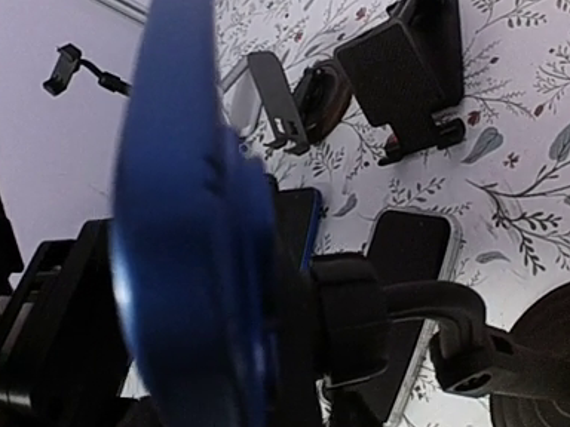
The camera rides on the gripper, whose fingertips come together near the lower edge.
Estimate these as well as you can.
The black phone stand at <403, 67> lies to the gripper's right.
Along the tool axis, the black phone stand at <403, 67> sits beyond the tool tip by 0.267 m.
